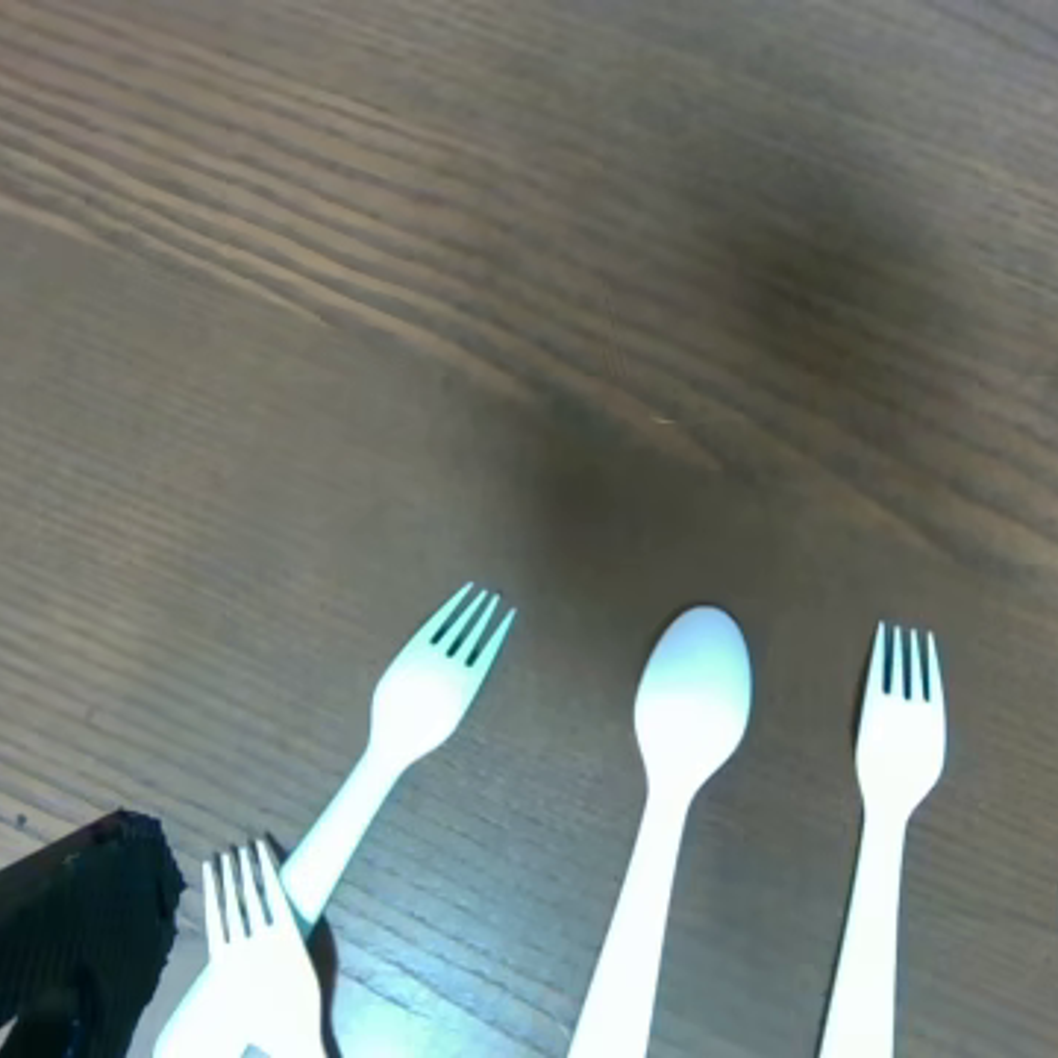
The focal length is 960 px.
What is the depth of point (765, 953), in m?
0.276
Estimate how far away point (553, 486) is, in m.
0.303
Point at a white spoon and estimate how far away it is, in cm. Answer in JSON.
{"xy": [697, 677], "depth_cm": 28.3}
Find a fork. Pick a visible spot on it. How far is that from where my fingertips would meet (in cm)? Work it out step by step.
Where the fingertips would meet: at (601, 869), depth ~ 9.5 cm
Fork: at (430, 680), depth ~ 27.6 cm
Forward = object depth - fingertip depth = 27.6 - 9.5 = 18.1 cm
Right of the fingertips ~ -5.1 cm
Down from the fingertips ~ 0.9 cm
Total distance = sqrt(forward**2 + right**2 + down**2) = sqrt(18.1**2 + (-5.1)**2 + 0.9**2) = 18.8 cm
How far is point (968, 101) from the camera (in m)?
0.341
